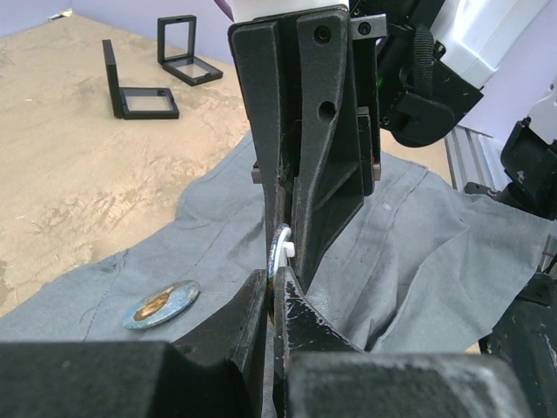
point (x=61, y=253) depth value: 12.5 inches
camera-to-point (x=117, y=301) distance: 11.5 inches
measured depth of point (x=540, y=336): 13.8 inches
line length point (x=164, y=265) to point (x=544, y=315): 15.0 inches
